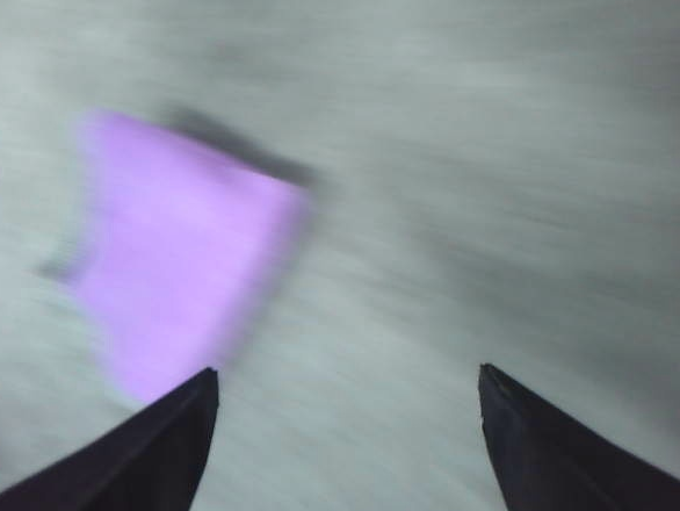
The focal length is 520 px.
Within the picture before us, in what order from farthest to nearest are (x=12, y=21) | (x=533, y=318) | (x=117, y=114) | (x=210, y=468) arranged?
(x=12, y=21), (x=117, y=114), (x=210, y=468), (x=533, y=318)

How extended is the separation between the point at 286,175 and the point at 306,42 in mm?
66

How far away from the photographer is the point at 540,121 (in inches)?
7.99

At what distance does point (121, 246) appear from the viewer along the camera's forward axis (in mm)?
276

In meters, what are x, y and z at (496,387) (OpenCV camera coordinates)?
(0.033, 0.028, 0.112)

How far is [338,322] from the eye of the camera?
226 mm

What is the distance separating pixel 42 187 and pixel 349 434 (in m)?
0.242

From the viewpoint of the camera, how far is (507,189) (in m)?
0.204

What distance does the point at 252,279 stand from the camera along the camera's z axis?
0.238 metres

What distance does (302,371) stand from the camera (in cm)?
22.9

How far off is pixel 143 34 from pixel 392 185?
18.6 centimetres

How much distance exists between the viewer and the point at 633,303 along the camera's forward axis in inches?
7.12

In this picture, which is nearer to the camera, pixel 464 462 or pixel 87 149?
pixel 464 462

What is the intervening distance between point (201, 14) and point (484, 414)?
0.262 m

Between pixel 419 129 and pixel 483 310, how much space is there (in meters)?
0.081

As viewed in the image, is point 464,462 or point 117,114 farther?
point 117,114

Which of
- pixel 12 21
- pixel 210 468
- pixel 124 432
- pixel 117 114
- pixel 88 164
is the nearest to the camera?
pixel 124 432

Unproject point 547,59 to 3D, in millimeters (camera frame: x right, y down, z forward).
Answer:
(81, -76, 205)

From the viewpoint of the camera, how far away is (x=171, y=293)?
258 millimetres

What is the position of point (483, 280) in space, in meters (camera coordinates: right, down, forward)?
(0.056, 0.010, 0.203)

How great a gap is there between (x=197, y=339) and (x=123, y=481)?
0.552 feet

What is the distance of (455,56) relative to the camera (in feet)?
0.728

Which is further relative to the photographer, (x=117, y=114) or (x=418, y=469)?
(x=117, y=114)
